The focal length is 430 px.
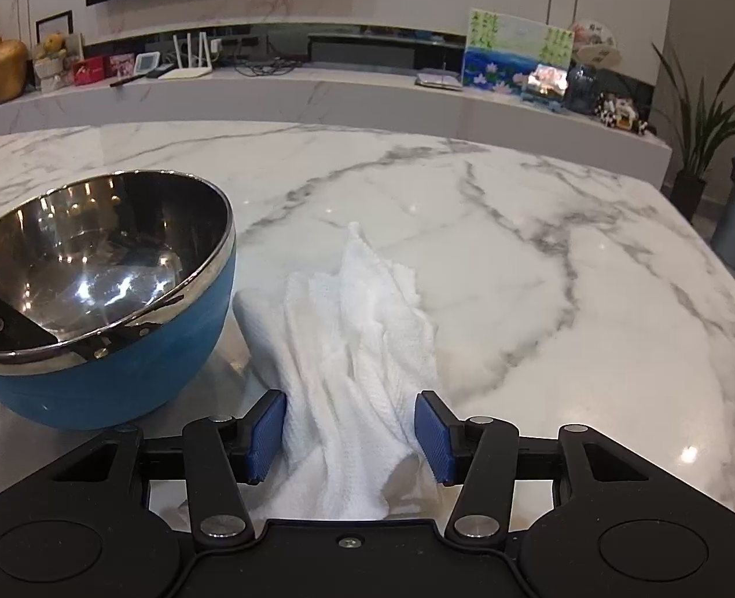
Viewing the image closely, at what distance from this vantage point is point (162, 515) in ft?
0.400

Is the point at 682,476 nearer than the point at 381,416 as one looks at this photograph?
No

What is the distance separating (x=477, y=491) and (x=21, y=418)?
0.653 ft

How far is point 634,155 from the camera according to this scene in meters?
1.252

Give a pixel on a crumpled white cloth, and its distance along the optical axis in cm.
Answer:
(353, 347), 14.5 cm

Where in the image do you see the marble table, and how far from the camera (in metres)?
[555, 279], 0.272 metres

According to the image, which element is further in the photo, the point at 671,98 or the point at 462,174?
the point at 671,98

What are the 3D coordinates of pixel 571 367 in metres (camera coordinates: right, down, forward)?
(0.107, 0.036, 0.208)

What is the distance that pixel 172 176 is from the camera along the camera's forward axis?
170 millimetres

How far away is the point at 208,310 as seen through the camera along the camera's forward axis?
0.127 m

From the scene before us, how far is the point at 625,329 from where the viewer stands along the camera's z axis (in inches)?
9.29

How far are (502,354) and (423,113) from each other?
1.295 meters

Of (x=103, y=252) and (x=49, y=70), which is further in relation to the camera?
(x=49, y=70)

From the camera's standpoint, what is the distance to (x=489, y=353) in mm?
213

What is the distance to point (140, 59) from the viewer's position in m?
1.517

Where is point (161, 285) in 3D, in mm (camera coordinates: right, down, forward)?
(-89, -6, 172)

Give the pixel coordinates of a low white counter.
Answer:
(295,93)

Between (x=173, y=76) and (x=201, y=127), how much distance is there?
1201 mm

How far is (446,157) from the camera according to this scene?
442 millimetres

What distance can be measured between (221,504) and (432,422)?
2.44 inches
